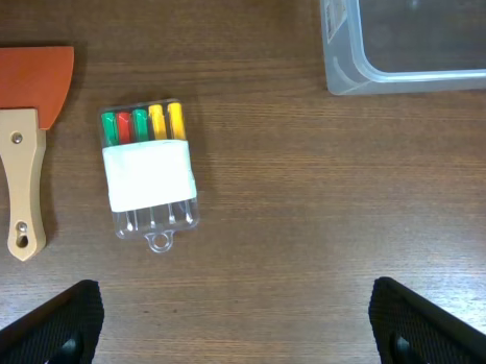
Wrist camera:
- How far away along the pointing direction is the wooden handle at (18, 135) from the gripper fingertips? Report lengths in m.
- Estimated 0.200 m.
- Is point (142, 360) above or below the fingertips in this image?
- In the image, point (142, 360) is below the fingertips.
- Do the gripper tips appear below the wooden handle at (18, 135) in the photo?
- Yes.
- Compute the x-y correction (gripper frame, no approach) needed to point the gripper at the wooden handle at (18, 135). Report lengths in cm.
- The alignment correction needed for the wooden handle at (18, 135) in the gripper's own frame is 18.6 cm left and 2.1 cm down.
